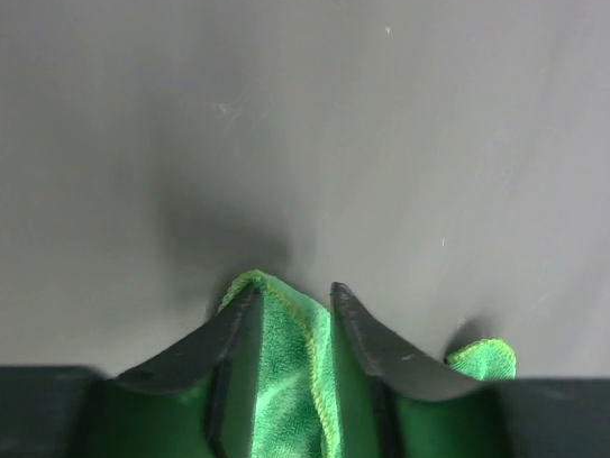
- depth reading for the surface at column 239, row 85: 5.1 inches
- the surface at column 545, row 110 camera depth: 8.2 inches
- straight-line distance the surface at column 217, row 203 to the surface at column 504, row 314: 7.9 inches
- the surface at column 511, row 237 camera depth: 9.2 inches
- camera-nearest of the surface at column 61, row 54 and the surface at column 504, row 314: the surface at column 61, row 54
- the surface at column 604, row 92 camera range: 9.0 inches
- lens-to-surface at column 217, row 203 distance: 5.5 inches
